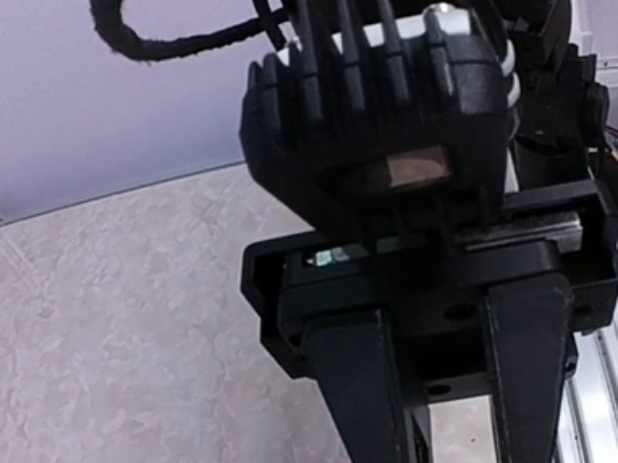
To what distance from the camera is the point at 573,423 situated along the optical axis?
319mm

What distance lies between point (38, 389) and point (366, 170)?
51.0 centimetres

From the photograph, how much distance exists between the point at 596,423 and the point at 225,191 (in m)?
0.43

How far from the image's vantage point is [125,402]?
0.45 m

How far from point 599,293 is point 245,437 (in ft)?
1.01

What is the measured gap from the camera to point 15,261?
65.4 centimetres

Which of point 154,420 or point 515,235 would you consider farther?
point 154,420

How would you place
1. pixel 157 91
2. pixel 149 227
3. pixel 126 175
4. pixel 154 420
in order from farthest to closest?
1. pixel 126 175
2. pixel 157 91
3. pixel 149 227
4. pixel 154 420

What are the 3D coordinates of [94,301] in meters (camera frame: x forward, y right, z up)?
(0.549, -0.217, -0.067)

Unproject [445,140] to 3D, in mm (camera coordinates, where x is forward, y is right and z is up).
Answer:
(72, 17, 12)

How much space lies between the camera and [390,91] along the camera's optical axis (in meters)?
0.07

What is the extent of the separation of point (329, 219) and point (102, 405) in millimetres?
424

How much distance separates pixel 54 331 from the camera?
1.760 ft

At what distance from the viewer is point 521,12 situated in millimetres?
198

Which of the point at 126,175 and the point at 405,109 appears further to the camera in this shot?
the point at 126,175

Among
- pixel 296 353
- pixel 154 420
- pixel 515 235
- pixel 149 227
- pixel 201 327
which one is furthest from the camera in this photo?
pixel 149 227

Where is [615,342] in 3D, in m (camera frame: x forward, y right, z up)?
(0.351, 0.212, -0.074)

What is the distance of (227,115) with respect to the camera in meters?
0.69

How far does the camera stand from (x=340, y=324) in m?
0.13

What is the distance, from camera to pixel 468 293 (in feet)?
0.42

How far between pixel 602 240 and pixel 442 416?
251 mm

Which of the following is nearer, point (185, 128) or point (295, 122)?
point (295, 122)

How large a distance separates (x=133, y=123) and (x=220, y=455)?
46.3 centimetres
